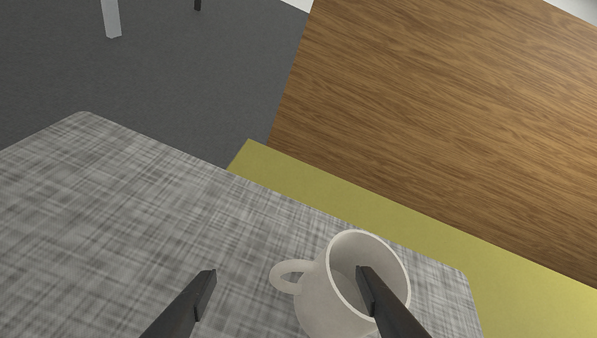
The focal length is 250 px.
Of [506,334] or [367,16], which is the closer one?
[506,334]

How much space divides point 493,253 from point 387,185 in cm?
38.7

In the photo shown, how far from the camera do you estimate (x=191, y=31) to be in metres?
2.162

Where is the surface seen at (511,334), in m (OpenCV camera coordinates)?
(0.267, 0.208, 0.320)

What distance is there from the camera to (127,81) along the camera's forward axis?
4.722 feet

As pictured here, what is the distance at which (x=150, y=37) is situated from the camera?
1860mm

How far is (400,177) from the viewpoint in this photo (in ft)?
2.501

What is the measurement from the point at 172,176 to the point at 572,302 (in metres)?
0.624

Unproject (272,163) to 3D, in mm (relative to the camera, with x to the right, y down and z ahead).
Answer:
(-39, -8, 390)

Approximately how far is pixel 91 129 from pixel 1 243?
0.155 metres

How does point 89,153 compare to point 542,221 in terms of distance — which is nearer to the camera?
point 89,153

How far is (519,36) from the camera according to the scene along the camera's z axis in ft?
1.623

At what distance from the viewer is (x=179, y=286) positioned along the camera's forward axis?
23.3cm

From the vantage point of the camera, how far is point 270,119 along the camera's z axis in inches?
65.04

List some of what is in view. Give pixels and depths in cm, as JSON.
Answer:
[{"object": "mug", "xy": [322, 293], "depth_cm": 20.6}]

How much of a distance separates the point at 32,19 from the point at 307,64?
1.982 metres

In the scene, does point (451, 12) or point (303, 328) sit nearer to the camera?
point (303, 328)

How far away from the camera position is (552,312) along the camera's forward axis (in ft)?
1.216
